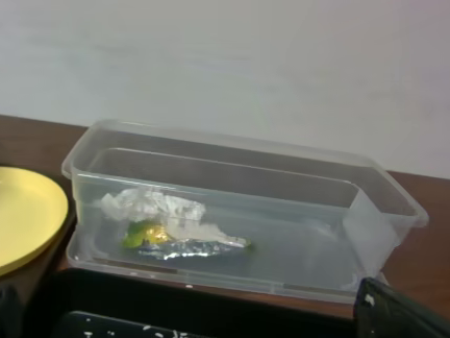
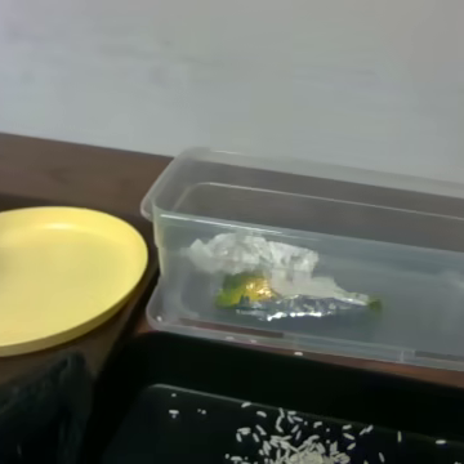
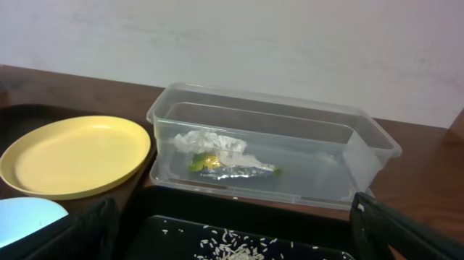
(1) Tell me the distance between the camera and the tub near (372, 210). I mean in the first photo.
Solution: Around 35.3cm.
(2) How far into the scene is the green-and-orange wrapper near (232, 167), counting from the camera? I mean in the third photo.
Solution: 33.0cm from the camera.
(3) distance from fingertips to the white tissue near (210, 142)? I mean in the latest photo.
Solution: That's about 21.2cm.
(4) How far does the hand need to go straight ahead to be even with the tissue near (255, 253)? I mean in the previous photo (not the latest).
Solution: Approx. 19.8cm.
